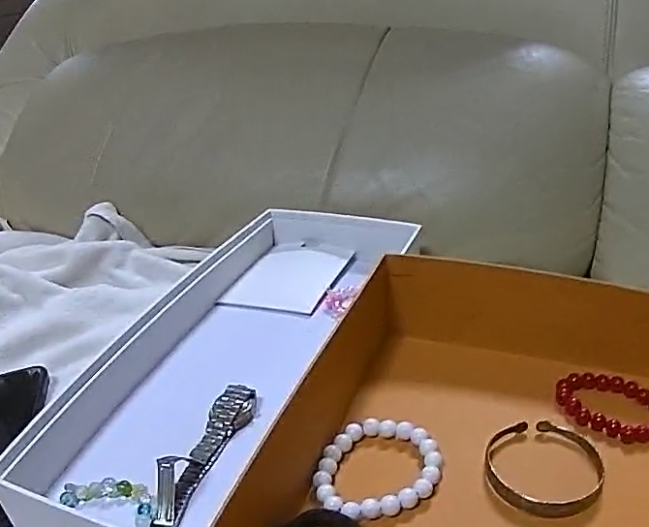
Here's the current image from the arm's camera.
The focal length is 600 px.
> what depth is the point at column 69, row 205 at
Measure in mm.
639 millimetres.
> Estimate depth: the point at column 304, row 520. Measure in mm.
246 millimetres.
> Range to the point at column 29, row 241 in mm?
622 millimetres.
> camera to the point at column 472, row 449 distance pls
Measure in mm.
286 millimetres.
